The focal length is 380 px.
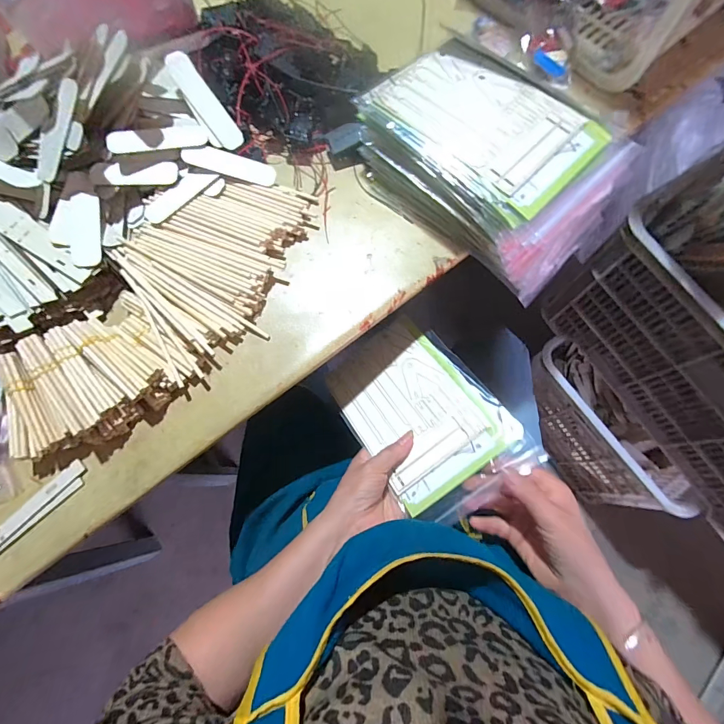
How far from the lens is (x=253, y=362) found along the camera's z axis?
41.2 cm

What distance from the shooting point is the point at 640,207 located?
55.0cm

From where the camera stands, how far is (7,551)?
0.359 meters

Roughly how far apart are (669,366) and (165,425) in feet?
2.425

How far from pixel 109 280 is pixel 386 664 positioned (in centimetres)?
45.9

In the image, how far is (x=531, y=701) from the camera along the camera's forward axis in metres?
0.196

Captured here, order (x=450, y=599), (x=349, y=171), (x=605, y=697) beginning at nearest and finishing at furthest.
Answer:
(x=605, y=697), (x=450, y=599), (x=349, y=171)

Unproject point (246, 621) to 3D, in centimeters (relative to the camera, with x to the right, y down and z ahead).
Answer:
(-10.4, 23.4, 34.6)

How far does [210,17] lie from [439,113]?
402mm

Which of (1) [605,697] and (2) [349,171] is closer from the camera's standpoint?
(1) [605,697]

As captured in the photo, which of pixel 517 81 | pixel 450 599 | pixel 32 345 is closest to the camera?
pixel 450 599

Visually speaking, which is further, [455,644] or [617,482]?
[617,482]

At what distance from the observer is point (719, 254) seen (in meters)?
0.496

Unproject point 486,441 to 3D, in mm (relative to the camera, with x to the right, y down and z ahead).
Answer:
(135, 86, 419)

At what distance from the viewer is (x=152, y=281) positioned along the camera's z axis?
0.412 m

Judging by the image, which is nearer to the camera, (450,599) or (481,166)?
(450,599)

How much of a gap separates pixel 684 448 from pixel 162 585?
4.051ft

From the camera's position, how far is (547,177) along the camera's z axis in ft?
1.209

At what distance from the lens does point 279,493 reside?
515 millimetres

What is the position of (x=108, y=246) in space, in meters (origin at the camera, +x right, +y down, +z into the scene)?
(-0.277, -0.126, 0.419)

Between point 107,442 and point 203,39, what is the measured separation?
476mm

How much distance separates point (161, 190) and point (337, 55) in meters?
0.266

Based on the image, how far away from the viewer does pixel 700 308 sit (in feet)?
1.723
